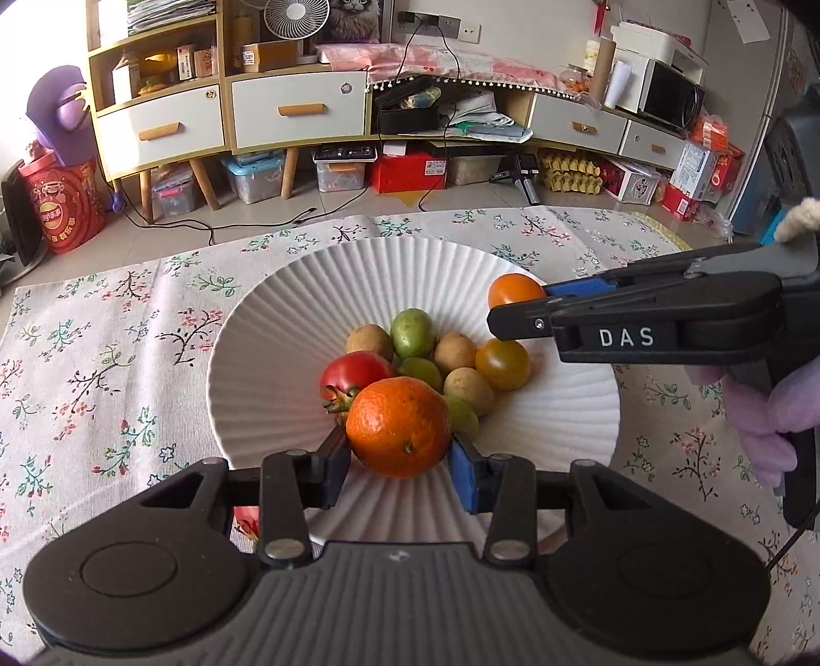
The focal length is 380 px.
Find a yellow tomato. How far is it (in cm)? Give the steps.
Position in the image: (502, 364)
Endpoints: (486, 342), (523, 385)
Apparent size = √((523 - 486)² + (385 - 342)²) = 57 px
Real size ≈ 3.1 cm
Depth = focal length · real size / apparent size = 380 · 3.1 / 57 = 20.7 cm
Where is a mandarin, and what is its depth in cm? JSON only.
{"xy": [397, 427], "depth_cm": 13.1}
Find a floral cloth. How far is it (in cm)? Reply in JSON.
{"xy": [103, 357], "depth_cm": 21.3}
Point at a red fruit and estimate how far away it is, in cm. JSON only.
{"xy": [245, 523], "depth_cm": 14.1}
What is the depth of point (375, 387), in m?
0.14
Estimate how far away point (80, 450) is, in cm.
16.6
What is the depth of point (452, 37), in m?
0.98
